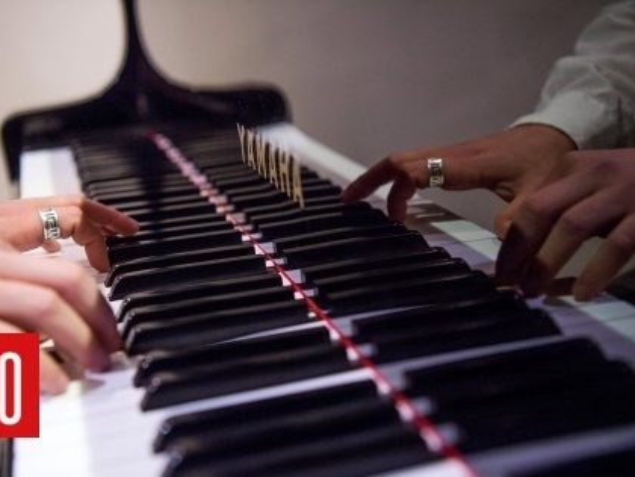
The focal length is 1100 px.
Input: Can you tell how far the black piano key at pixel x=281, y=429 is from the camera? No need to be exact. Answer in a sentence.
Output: It's roughly 43 cm from the lens.
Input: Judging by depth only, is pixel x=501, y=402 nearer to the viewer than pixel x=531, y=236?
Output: Yes
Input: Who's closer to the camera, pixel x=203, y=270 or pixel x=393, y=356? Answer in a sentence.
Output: It's pixel x=393, y=356.
